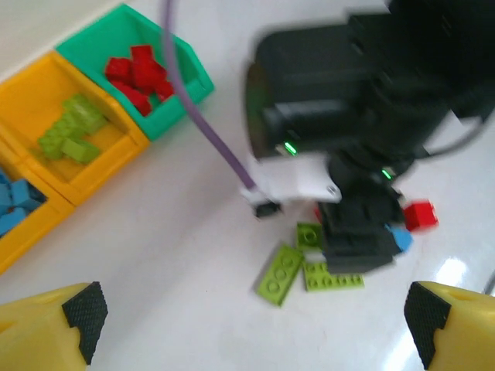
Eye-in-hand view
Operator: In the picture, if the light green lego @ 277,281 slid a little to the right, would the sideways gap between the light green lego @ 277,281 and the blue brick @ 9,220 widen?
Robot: Yes
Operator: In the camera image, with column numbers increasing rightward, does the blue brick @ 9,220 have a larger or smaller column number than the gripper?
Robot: Smaller
